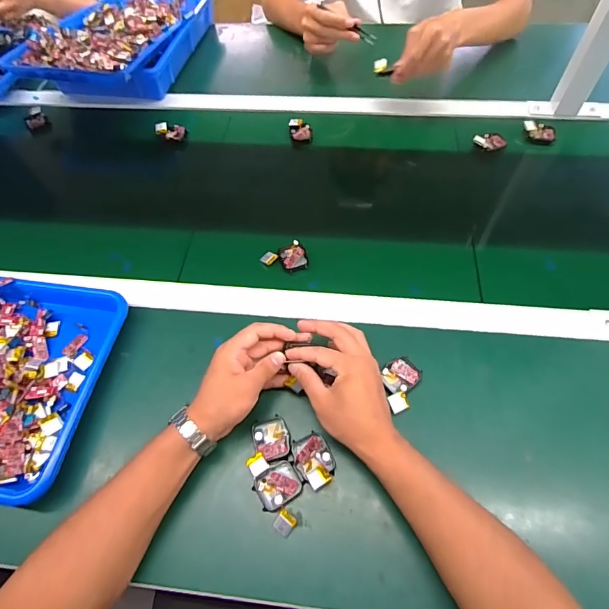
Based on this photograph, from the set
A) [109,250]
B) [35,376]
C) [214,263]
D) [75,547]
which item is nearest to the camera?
[75,547]

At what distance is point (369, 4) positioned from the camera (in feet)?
2.96

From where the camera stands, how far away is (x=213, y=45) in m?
0.88

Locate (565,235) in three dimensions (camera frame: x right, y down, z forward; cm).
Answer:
(54.0, -14.2, 83.5)

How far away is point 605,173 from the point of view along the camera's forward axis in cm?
70.2

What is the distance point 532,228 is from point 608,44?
0.36 metres

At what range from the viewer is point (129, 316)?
501 millimetres

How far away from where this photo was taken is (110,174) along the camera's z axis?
1.09 meters

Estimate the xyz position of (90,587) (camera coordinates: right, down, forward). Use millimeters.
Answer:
(-181, 239, 340)

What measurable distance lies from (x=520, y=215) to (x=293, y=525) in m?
0.80

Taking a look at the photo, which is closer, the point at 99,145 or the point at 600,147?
the point at 600,147

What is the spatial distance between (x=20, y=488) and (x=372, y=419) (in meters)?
0.35

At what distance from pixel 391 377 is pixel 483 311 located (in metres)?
0.15

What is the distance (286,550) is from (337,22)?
0.78 metres

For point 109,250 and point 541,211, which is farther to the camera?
point 541,211

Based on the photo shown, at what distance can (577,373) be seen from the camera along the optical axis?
0.46 meters

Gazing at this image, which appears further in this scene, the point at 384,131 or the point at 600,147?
the point at 384,131

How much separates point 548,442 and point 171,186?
691mm

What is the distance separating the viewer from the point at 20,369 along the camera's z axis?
466mm

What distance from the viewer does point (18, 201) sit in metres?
1.86

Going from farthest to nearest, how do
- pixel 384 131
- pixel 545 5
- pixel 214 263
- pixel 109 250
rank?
pixel 545 5, pixel 384 131, pixel 109 250, pixel 214 263

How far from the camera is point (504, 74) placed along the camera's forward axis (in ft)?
2.81

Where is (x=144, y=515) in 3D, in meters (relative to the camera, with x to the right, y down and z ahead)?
(-0.146, 0.194, 0.369)
